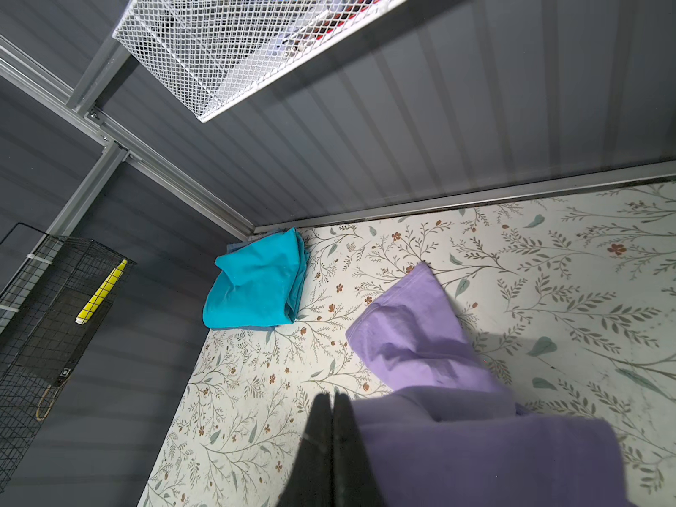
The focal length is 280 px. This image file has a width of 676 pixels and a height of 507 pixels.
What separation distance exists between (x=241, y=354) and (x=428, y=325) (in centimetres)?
42.7

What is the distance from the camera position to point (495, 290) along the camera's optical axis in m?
0.404

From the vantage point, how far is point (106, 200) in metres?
0.628

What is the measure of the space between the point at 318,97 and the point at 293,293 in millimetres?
347

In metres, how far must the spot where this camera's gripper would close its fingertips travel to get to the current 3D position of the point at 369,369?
0.381

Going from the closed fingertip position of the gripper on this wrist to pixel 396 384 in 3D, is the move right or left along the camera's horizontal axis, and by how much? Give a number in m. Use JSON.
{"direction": "right", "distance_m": 0.084}

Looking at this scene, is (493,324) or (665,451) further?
(493,324)

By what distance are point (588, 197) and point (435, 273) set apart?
22.2 centimetres

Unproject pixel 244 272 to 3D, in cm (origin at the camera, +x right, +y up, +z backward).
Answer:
(-21.9, -4.1, -66.5)

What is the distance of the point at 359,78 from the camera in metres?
0.385

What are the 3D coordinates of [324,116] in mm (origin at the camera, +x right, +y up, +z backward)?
(-23, 208, -455)

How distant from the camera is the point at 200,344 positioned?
786 mm

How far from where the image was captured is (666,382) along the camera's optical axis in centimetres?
28.2

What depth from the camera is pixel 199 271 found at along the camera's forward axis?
790 mm

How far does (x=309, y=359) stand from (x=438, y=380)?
252mm

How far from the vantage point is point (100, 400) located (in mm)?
609

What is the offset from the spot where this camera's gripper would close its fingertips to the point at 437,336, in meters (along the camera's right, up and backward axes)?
(0.145, -0.063, -0.316)

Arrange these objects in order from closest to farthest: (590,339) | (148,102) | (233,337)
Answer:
(590,339) < (148,102) < (233,337)

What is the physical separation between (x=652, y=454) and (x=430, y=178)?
406 mm

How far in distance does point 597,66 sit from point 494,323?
0.968 feet

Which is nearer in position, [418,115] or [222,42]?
[222,42]

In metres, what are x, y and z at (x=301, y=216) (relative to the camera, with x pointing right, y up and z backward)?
(-0.101, 0.093, -0.768)

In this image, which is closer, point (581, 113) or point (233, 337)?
point (581, 113)

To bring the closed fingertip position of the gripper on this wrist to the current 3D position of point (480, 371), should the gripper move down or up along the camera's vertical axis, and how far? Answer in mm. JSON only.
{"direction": "down", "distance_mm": 84}

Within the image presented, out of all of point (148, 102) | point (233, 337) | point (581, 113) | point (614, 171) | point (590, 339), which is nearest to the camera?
point (590, 339)

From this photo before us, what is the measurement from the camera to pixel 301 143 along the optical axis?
0.526 meters

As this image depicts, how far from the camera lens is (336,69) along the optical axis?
1.254 ft
